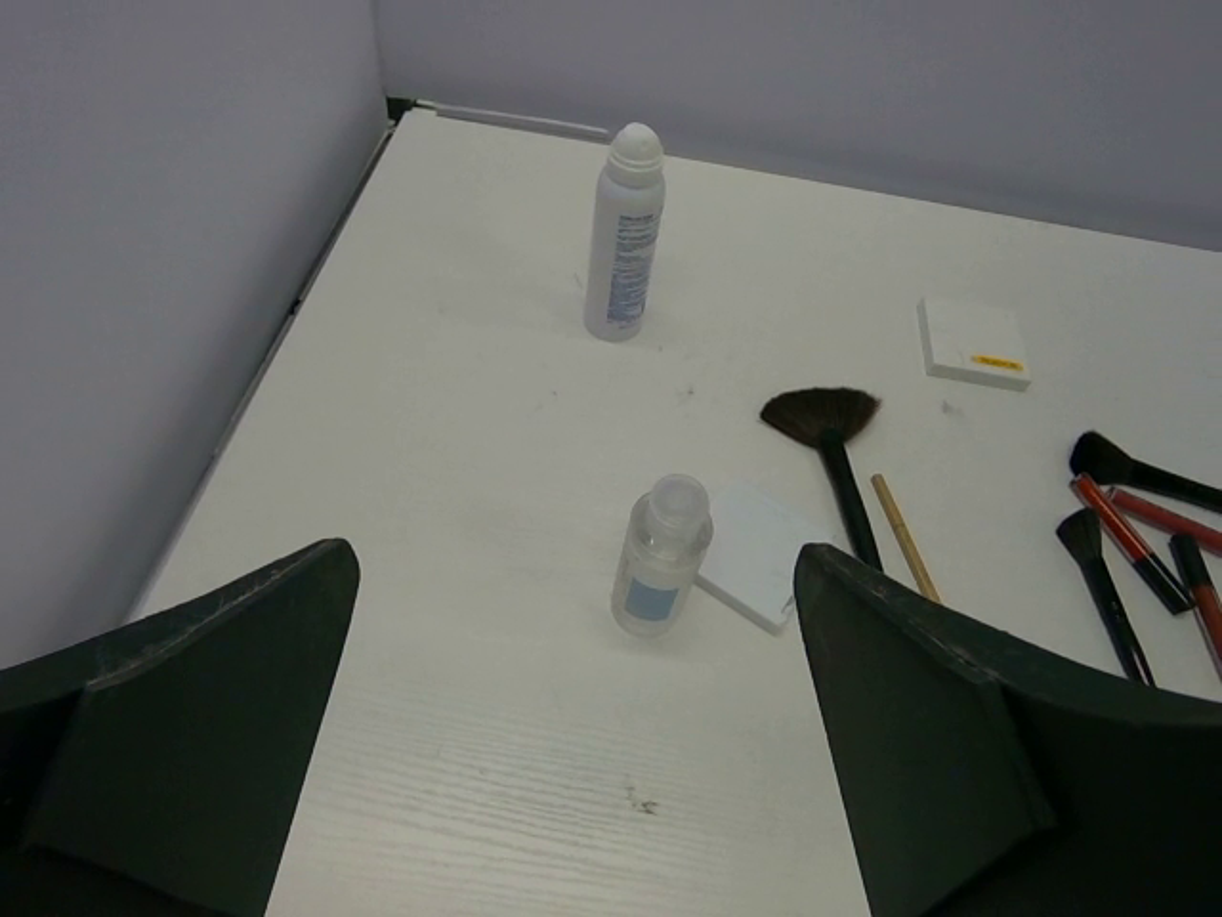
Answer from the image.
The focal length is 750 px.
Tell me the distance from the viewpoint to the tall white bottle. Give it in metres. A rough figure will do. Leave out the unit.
0.47
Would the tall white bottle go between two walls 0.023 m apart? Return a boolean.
False
